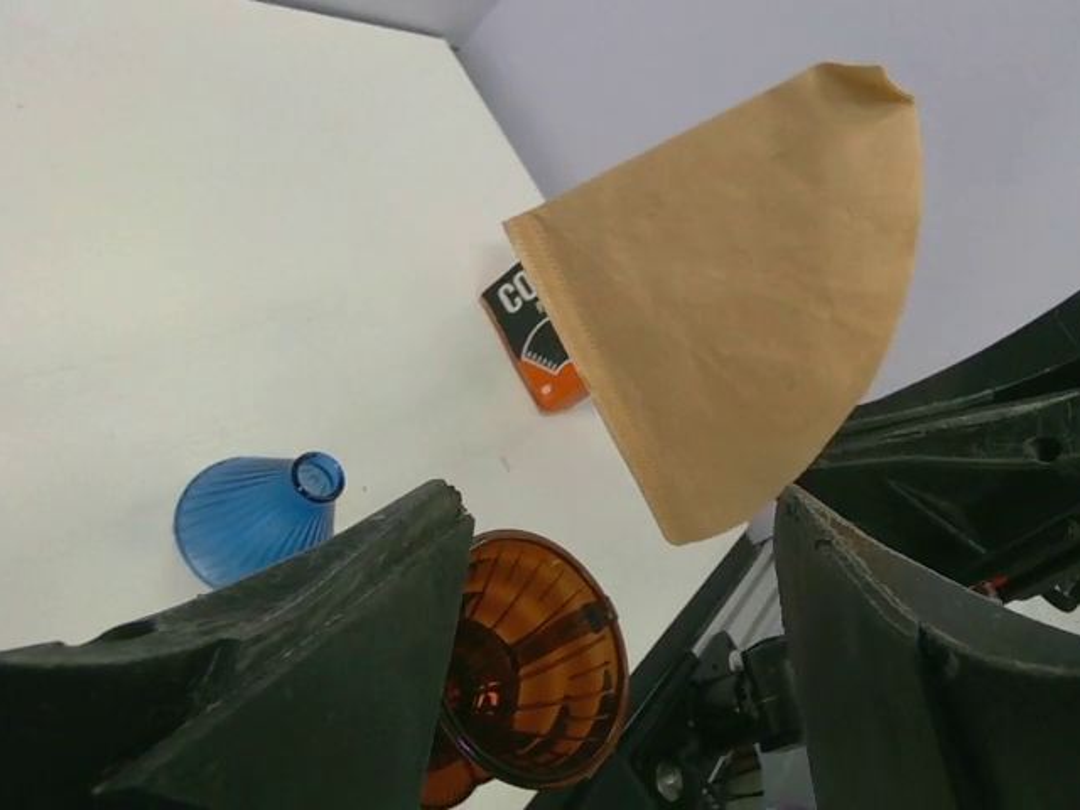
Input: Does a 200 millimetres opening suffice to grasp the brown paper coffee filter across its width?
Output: yes
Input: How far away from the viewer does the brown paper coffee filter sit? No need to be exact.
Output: approximately 186 millimetres
